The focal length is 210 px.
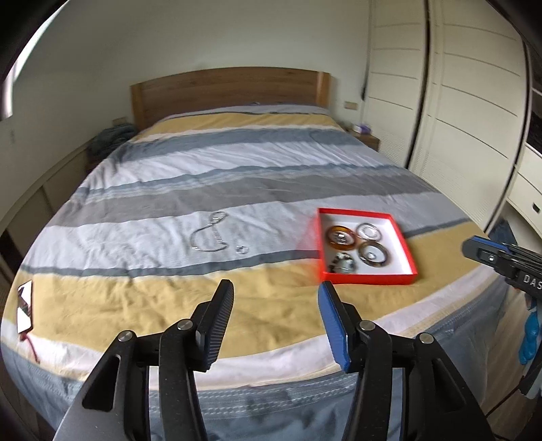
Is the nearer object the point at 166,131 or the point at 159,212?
the point at 159,212

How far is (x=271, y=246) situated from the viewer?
437 mm

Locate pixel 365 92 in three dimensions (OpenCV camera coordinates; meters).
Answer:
(0.991, -1.528, 1.779)

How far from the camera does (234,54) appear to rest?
1309mm

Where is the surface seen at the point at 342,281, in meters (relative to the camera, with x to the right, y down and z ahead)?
(0.125, 0.094, 0.365)

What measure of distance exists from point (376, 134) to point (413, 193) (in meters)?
1.529

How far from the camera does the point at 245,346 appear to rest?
0.893 feet

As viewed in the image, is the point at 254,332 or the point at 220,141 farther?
the point at 220,141

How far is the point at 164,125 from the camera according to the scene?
1235 mm

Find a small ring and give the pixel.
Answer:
[243, 250]

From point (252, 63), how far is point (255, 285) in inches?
74.40

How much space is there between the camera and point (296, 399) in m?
0.209

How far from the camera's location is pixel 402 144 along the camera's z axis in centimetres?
152.1

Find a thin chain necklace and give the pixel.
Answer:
(211,234)

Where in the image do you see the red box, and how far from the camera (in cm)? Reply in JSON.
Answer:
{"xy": [405, 253], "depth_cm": 40.9}

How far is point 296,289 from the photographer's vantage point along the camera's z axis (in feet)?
1.164

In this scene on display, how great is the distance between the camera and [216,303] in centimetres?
9.2

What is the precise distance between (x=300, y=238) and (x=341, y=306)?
0.377 metres

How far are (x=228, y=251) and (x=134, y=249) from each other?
23.4 cm

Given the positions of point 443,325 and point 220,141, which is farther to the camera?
point 220,141

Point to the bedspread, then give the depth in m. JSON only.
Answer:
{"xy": [142, 299], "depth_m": 0.316}
